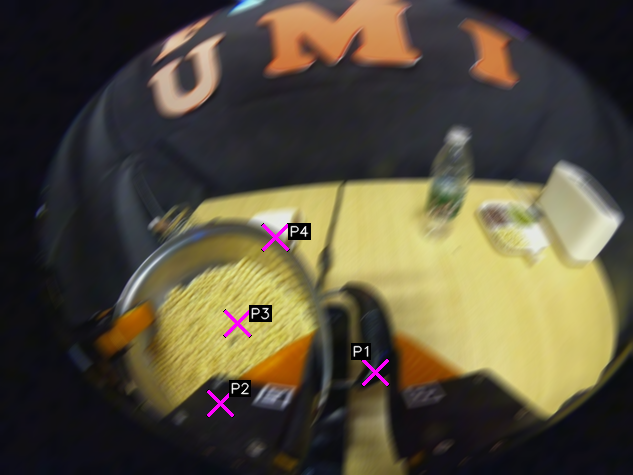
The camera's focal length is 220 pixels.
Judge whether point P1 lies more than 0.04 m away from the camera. yes
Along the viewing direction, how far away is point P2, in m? 0.051
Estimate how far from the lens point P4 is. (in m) 0.182
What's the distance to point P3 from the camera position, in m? 0.196
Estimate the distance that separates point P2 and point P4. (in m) 0.149
